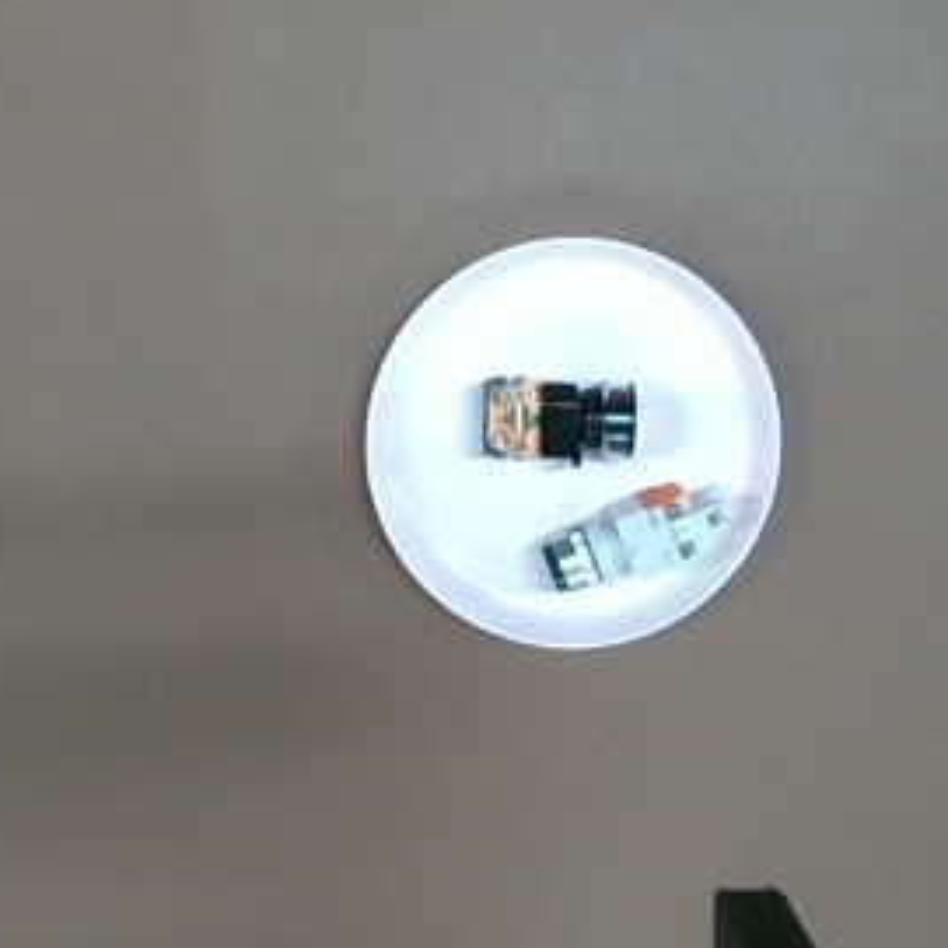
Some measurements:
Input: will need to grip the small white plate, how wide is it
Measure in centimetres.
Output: ~18.7 cm
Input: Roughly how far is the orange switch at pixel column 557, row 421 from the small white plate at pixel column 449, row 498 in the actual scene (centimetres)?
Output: ~6.3 cm
